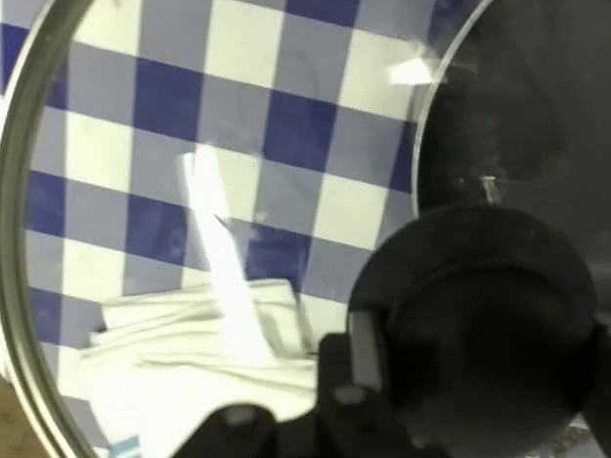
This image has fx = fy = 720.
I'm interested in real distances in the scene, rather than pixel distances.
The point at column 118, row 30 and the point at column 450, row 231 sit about 0.332 m from each other.
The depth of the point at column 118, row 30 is 0.442 m.
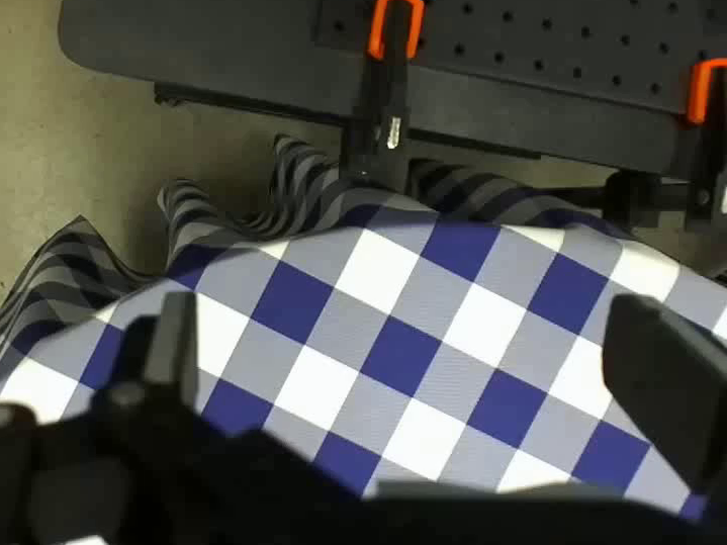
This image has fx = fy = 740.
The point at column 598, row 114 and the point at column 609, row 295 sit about 0.120 m from each other.
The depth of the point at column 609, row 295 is 0.525 m.
